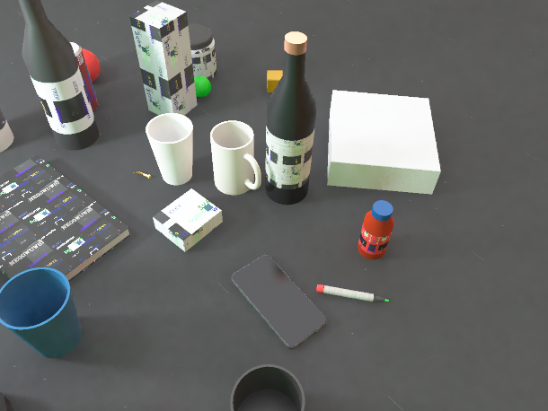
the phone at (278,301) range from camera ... 750 mm
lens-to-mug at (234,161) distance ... 830 mm
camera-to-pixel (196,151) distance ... 962 mm
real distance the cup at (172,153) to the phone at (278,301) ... 297 mm
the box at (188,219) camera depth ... 817 mm
